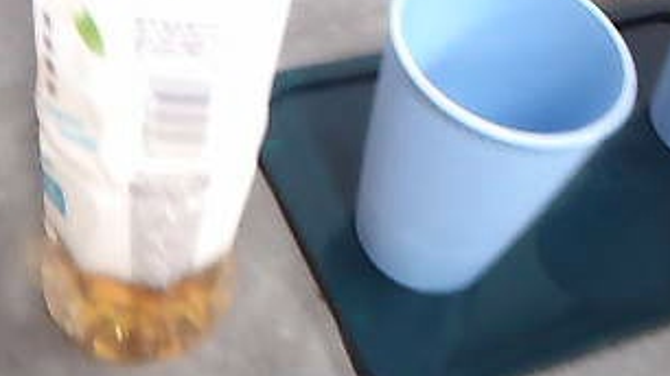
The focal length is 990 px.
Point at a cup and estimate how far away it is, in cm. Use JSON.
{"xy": [504, 77], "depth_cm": 37.2}
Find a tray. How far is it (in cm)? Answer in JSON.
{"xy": [651, 239], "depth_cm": 43.2}
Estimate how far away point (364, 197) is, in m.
0.371
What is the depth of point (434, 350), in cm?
37.1
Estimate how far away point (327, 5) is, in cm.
47.5
